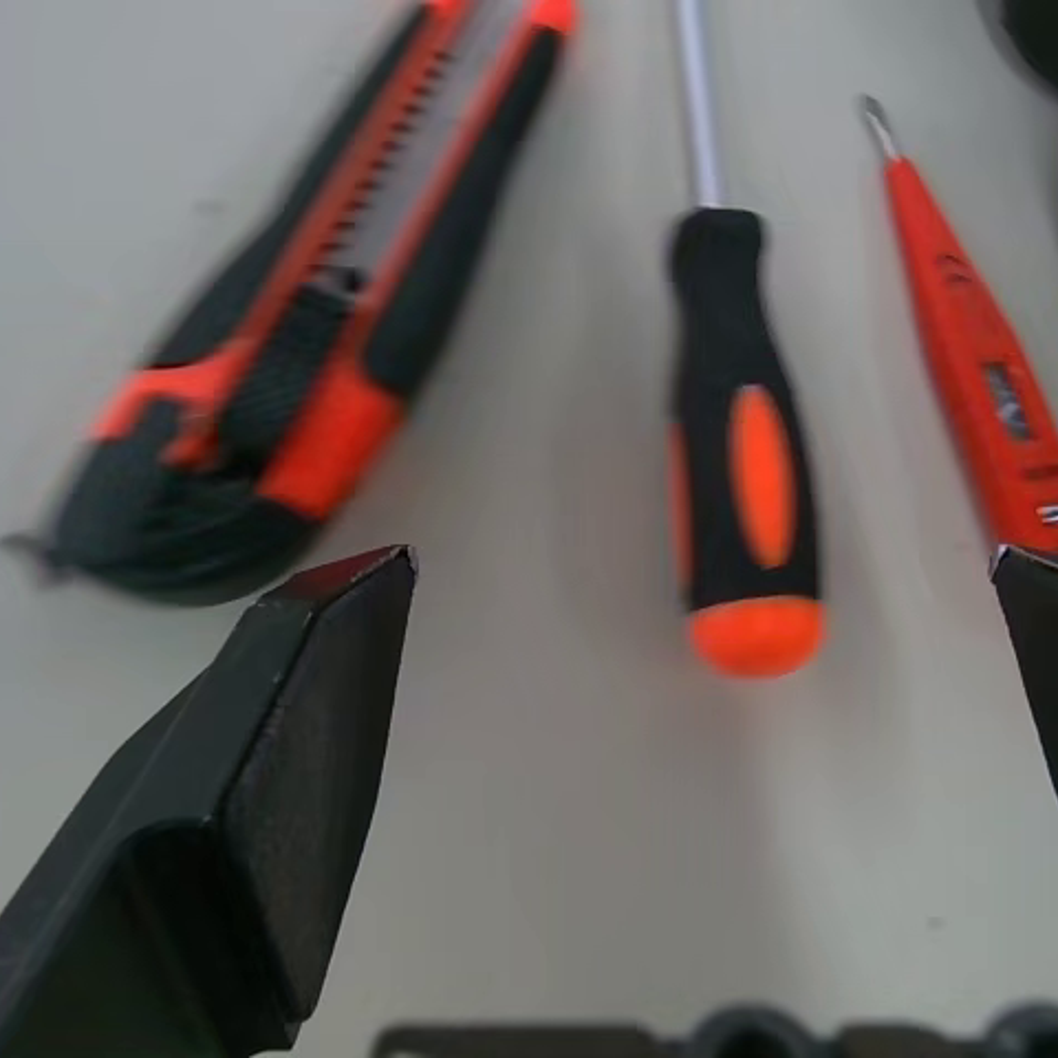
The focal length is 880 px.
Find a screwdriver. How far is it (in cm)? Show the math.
Location: (1037, 508)
Edge pixels: (926, 352), (1006, 321)
Size in pixels = √((1006 - 926)² + (352 - 321)²) = 86 px
Actual size ≈ 1.7 cm
Depth = focal length · actual size / size in pixels = 880 · 1.7 / 86 = 17.4 cm
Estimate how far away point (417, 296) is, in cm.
14.7
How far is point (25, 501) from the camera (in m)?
0.136
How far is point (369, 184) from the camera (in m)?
0.153
